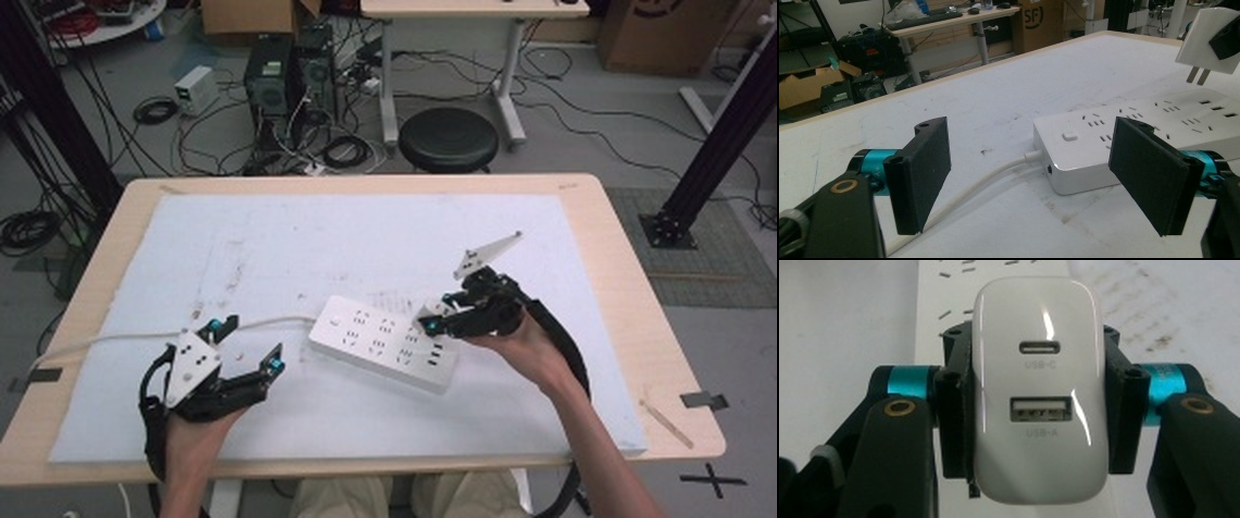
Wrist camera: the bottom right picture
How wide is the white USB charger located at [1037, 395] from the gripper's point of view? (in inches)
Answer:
1.3 inches.
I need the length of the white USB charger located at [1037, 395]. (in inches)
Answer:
2.4 inches.
